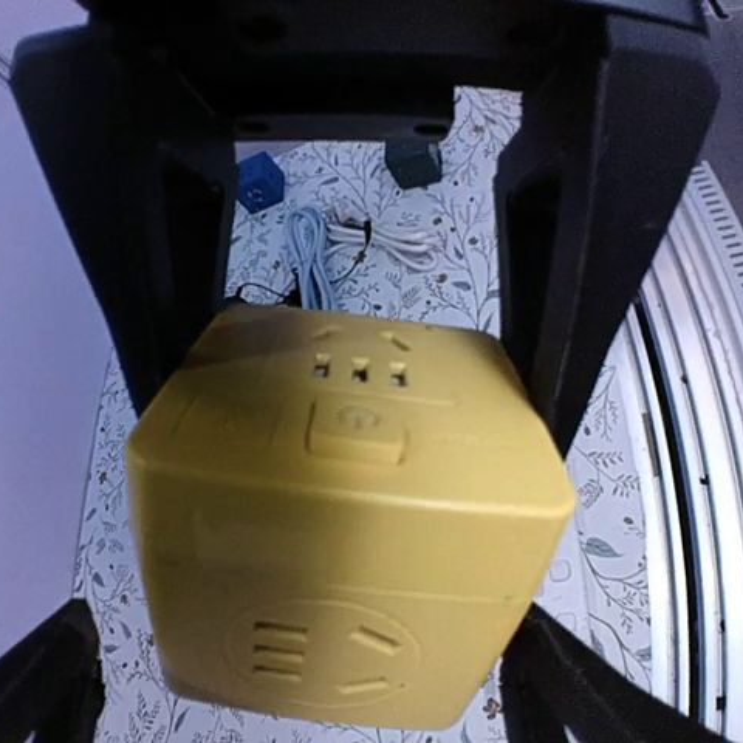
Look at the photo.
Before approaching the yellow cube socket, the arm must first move 0.6 cm to the right and 4.9 cm up.
